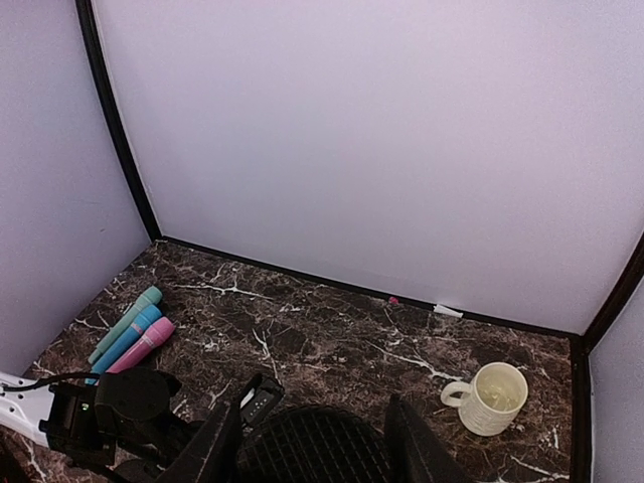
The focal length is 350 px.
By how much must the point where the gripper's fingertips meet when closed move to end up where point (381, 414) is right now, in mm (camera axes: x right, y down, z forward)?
(113, 231, 419)

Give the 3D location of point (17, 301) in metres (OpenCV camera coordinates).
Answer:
(-0.708, 0.142, 0.608)

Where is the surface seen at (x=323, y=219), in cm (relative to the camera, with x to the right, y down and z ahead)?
(2.2, -4.5, 69.9)

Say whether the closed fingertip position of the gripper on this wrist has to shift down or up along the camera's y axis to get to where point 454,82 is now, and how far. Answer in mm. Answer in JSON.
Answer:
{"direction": "up", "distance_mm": 284}

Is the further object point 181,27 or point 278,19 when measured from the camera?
point 181,27

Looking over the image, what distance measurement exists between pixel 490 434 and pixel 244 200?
675 mm

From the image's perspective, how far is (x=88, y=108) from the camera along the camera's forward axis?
2.308ft

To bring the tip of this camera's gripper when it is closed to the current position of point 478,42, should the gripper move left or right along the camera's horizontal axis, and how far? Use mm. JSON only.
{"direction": "right", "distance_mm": 229}

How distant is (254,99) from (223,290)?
42.9cm

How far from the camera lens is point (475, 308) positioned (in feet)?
2.188

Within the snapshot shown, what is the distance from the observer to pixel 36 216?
635mm

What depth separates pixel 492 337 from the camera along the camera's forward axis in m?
0.602

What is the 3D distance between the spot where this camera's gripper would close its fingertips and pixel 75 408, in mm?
317

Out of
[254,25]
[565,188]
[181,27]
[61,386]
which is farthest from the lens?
[181,27]

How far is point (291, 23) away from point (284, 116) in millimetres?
170

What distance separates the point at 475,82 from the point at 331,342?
0.514 meters

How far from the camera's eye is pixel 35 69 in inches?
21.10

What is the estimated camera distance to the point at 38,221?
2.107ft

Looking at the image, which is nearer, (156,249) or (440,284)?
(440,284)

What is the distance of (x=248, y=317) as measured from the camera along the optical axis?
2.321 feet

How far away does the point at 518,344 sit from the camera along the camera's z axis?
57.6cm

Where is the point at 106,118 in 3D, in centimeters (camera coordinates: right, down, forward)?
(-54.6, -32.7, 75.9)

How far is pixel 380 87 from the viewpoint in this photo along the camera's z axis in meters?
0.489

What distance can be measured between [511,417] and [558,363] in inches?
8.49

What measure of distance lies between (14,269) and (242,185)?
59.0cm

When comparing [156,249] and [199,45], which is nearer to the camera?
[199,45]

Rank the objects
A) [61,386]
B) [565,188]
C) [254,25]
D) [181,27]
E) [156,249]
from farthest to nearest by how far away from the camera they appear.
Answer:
1. [156,249]
2. [181,27]
3. [254,25]
4. [565,188]
5. [61,386]
